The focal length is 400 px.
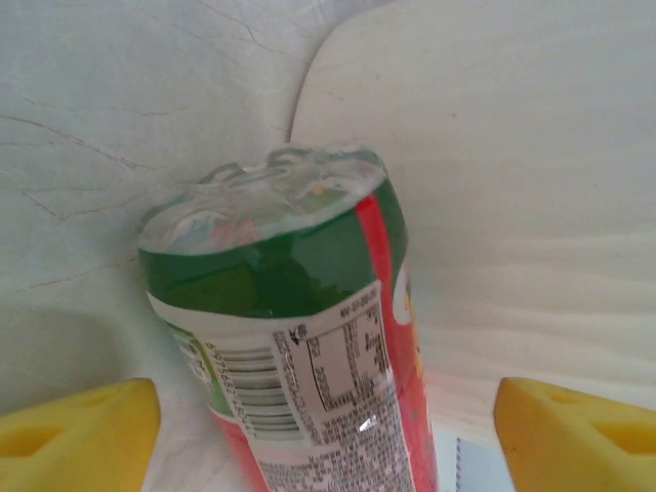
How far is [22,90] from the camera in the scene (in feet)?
0.258

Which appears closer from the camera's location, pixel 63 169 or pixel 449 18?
pixel 63 169

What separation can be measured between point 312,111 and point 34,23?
9.0 cm

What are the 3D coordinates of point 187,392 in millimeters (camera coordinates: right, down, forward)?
(-39, 42, 116)

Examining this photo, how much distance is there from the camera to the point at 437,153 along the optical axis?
121mm

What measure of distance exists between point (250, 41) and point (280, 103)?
0.023 metres

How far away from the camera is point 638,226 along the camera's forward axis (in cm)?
9.3

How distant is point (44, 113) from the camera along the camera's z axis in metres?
0.082

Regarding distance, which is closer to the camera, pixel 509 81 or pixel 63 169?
pixel 63 169

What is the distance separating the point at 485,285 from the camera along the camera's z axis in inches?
4.53

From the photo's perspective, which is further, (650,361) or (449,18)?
(449,18)

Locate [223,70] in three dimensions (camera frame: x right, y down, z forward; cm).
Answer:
(-3.1, -5.5, 12.5)

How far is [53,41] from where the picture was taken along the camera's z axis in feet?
0.273

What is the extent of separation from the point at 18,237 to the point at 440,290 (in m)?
0.107

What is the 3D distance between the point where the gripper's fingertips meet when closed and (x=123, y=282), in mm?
56

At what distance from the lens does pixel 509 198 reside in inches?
4.29

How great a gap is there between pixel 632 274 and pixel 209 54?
0.127 m

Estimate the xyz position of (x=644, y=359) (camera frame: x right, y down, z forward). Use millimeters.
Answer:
(79, 28, 98)

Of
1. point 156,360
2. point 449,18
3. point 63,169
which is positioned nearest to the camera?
point 63,169

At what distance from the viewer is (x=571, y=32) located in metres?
0.106

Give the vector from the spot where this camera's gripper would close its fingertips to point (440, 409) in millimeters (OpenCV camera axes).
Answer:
(44, 26, 59)

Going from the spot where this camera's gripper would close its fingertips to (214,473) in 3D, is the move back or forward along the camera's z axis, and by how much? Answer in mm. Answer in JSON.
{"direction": "forward", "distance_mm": 33}

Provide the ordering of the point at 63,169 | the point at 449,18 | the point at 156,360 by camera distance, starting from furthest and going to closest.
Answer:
1. the point at 449,18
2. the point at 156,360
3. the point at 63,169

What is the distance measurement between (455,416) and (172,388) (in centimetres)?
10.2

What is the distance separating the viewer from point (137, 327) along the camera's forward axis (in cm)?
10.2

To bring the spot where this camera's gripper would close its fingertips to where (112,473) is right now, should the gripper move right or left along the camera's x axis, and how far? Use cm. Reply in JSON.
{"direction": "left", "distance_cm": 4.0}

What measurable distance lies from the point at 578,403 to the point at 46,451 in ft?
0.299
